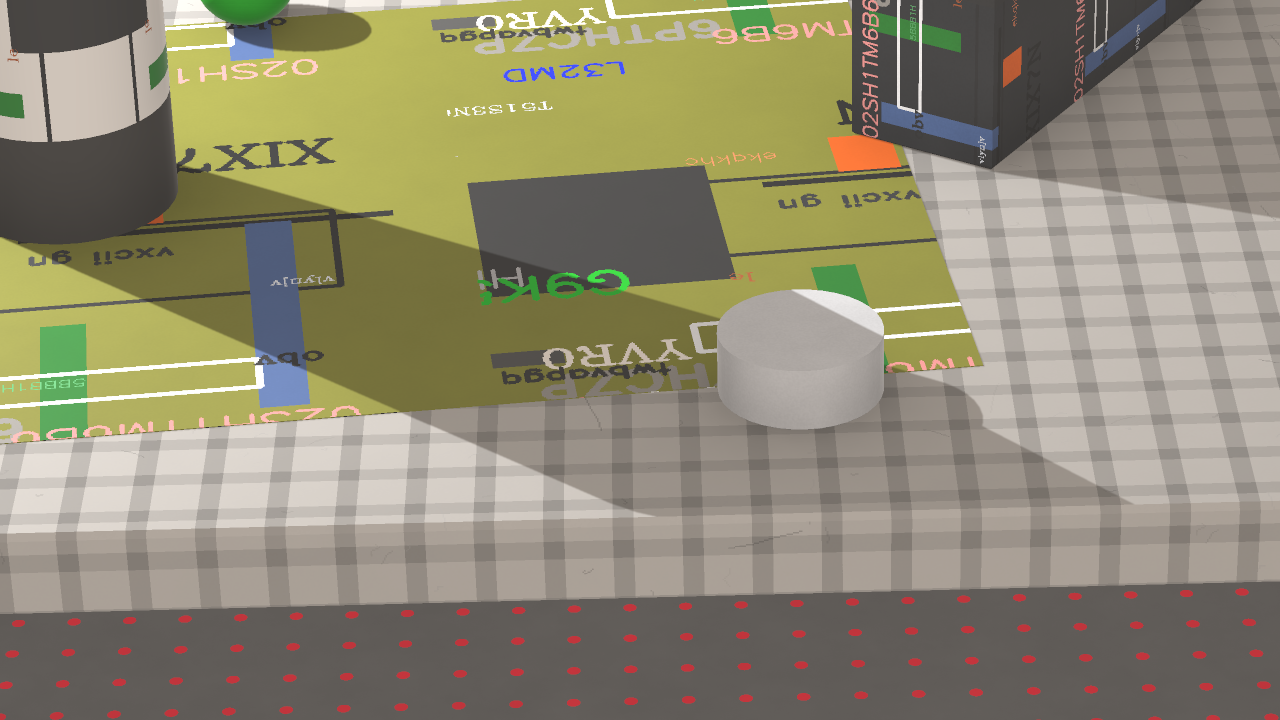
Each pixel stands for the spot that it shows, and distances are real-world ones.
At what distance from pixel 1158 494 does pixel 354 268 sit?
1.001ft

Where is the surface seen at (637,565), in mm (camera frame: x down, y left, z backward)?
(64, 1, -1396)

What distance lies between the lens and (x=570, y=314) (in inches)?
59.17

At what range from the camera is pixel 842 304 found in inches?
57.45

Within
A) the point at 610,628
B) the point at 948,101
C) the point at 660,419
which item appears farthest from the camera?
the point at 610,628

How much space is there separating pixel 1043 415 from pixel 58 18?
361 mm

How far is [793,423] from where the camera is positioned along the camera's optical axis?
1432 mm

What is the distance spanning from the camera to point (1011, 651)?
2892 millimetres

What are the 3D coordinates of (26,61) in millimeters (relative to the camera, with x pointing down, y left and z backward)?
(-102, 209, -1521)

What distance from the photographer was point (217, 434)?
1.440 metres

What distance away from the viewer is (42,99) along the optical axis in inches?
60.16

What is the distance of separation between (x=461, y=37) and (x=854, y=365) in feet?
1.062

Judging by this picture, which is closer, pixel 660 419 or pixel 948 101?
pixel 660 419

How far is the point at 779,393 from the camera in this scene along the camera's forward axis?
4.682 feet

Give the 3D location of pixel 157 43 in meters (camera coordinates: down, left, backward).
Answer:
(-0.110, 0.167, -1.548)

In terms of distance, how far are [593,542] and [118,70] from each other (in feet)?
0.876

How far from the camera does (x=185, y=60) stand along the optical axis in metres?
1.682

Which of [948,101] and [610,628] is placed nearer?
[948,101]

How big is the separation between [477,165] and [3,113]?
0.174 meters

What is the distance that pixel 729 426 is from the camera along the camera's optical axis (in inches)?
56.55

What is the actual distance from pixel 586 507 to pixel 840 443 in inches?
3.48

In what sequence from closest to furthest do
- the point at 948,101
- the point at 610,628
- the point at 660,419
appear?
the point at 660,419, the point at 948,101, the point at 610,628
